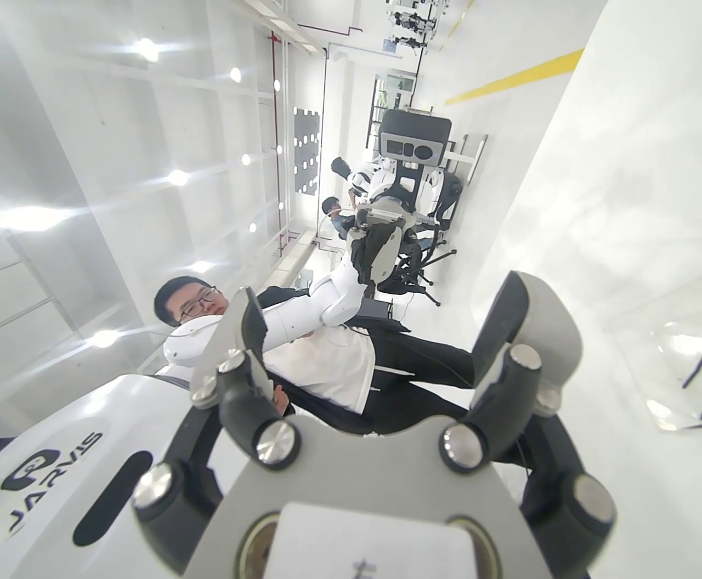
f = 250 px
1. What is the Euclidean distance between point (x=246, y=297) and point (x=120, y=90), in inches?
around 217.0 inches
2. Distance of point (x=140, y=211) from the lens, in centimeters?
around 376.6 centimeters
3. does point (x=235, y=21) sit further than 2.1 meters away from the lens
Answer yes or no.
yes
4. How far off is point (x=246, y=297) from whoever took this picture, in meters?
around 0.105 meters
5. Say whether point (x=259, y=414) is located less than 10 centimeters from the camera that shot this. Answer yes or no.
yes
